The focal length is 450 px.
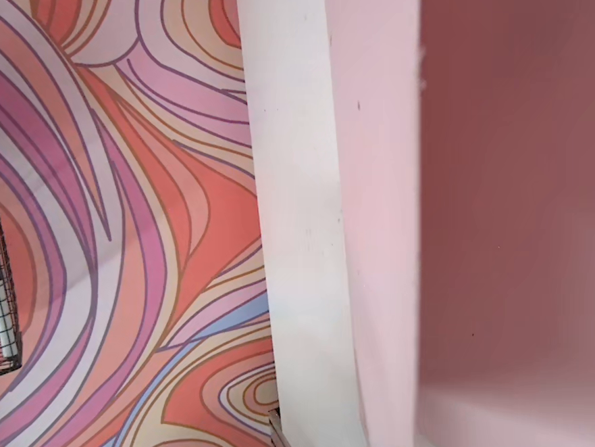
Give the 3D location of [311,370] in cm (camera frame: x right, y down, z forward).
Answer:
(1.7, 14.7, 48.9)

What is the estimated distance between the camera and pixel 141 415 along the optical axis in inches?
26.24

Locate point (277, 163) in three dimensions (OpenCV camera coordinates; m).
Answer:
(-0.016, -0.059, 0.514)

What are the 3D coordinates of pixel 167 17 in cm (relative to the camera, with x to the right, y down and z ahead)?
(-15.3, -24.0, 63.7)

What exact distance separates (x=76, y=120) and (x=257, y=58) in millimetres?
234

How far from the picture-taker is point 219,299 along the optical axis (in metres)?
0.683

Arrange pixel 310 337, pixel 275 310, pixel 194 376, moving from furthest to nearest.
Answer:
pixel 194 376 → pixel 275 310 → pixel 310 337

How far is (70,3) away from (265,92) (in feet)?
0.838

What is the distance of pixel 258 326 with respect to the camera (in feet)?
2.303

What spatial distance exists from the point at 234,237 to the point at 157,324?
14.6 cm

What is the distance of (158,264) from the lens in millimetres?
659

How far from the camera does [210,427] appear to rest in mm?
695

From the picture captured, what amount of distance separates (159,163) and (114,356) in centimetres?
24.0

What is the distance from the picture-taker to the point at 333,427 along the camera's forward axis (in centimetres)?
43.8

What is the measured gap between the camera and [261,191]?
593mm

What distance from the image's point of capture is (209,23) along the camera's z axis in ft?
2.138

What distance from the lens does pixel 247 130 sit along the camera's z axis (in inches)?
26.64

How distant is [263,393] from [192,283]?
0.632 ft

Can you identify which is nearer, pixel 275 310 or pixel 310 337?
pixel 310 337

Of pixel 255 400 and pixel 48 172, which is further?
pixel 255 400

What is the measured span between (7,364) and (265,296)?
0.300 meters

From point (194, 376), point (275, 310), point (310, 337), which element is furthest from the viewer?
point (194, 376)

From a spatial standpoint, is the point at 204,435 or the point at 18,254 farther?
the point at 204,435
